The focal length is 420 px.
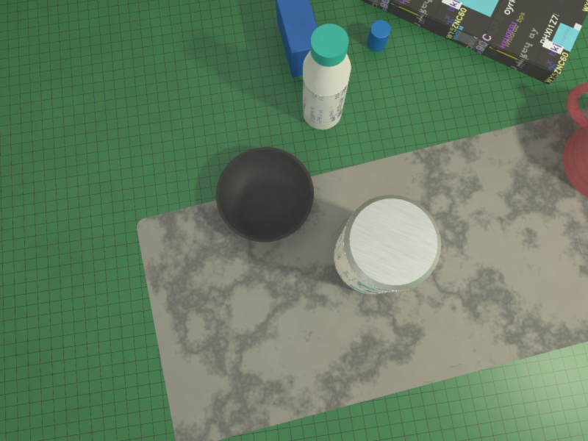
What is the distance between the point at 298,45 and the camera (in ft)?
1.386

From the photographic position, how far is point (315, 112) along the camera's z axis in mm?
420

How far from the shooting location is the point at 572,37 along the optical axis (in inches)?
17.68

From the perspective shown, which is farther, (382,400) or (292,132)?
(292,132)

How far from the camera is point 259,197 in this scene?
1.437 feet

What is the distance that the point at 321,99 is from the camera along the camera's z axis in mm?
390

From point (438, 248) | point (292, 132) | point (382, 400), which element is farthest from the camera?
point (292, 132)

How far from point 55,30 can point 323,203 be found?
36.5 cm

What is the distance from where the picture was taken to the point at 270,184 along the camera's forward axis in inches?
17.34

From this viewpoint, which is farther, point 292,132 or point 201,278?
point 292,132

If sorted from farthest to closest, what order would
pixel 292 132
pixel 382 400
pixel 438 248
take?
pixel 292 132, pixel 382 400, pixel 438 248

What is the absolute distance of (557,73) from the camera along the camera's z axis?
0.442 meters

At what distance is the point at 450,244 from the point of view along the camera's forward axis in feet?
1.407

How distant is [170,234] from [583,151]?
0.416 metres

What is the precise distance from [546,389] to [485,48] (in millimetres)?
351

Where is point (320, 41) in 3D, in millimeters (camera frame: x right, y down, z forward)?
(21, -142, 336)

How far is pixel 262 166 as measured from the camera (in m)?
0.439

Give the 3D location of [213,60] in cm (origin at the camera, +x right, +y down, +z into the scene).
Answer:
(-9.0, -17.8, 47.4)

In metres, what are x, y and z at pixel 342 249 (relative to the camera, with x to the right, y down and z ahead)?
(0.038, 0.023, 0.339)

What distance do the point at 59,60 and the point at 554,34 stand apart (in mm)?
541

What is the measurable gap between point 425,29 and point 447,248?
248 millimetres

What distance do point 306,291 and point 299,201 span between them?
3.58 inches
